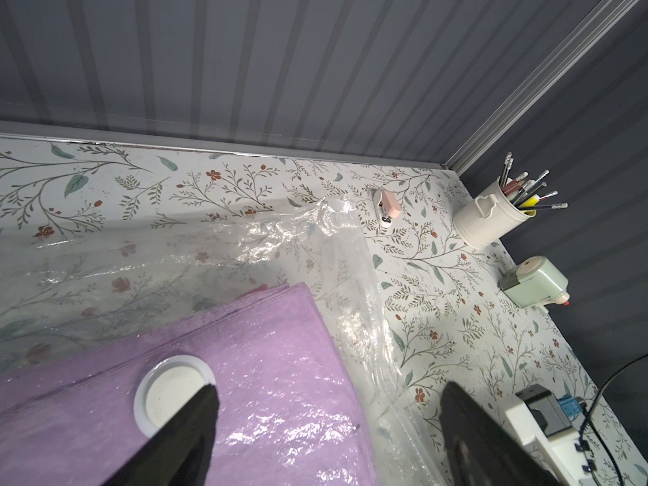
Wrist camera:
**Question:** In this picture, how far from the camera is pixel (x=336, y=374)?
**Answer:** 10.3 inches

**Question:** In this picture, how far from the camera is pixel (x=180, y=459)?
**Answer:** 2.8 inches

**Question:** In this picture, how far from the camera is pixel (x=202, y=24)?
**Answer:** 12.5 inches

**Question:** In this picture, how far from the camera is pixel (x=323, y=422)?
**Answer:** 9.5 inches

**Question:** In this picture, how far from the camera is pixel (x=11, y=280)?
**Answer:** 9.6 inches

